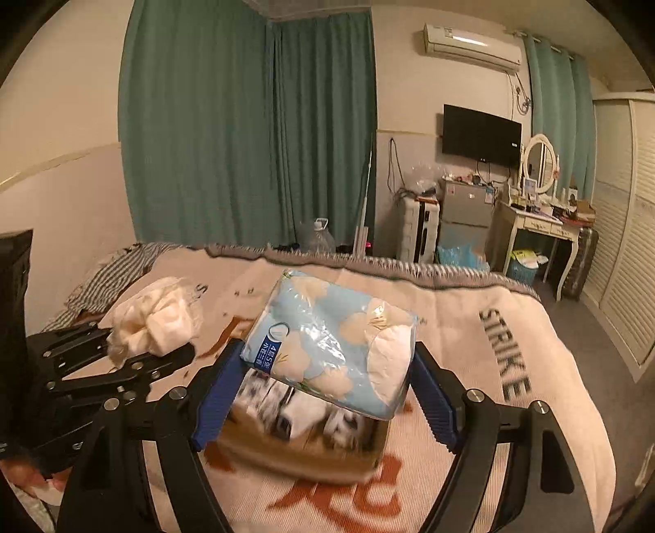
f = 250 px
camera-nearest of the spot at (144, 176) and the dressing table @ (536, 221): the spot at (144, 176)
camera-nearest of the cream blanket @ (512, 369) and the striped cloth @ (114, 267): the cream blanket
camera-nearest of the small fridge @ (463, 217) and the light-blue flowered tissue pack @ (331, 340): the light-blue flowered tissue pack
